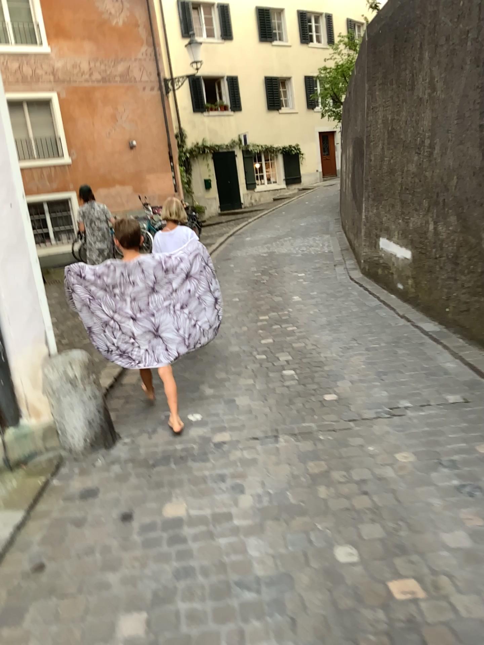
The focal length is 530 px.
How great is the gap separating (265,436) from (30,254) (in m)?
1.60

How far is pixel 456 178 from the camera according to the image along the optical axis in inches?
157

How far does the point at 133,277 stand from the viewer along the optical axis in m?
3.04

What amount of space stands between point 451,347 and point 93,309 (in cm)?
256

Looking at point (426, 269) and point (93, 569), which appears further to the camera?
point (426, 269)

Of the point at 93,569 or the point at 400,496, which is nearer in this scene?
the point at 93,569

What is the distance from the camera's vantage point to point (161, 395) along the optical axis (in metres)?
3.61

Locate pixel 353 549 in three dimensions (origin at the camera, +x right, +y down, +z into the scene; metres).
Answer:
(0.42, 0.87, 2.04)

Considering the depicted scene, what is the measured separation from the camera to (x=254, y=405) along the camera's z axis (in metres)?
3.39

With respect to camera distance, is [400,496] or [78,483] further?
[78,483]

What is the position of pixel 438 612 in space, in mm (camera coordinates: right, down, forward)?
(632, 943, 1728)

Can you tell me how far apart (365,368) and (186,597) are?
2282 millimetres

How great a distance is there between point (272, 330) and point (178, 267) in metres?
1.86

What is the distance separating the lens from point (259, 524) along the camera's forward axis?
2227mm

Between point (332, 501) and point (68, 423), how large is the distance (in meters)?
1.48

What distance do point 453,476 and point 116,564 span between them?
150 centimetres

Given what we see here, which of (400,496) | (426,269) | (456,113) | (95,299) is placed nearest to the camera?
(400,496)

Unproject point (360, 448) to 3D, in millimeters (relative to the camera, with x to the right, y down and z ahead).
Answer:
(601, 655, 2736)

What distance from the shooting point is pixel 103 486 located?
2604 mm

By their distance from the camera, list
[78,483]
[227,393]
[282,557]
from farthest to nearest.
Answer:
[227,393] → [78,483] → [282,557]

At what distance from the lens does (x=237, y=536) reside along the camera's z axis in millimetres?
2164

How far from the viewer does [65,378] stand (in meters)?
2.87

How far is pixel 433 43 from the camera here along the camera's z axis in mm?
4262
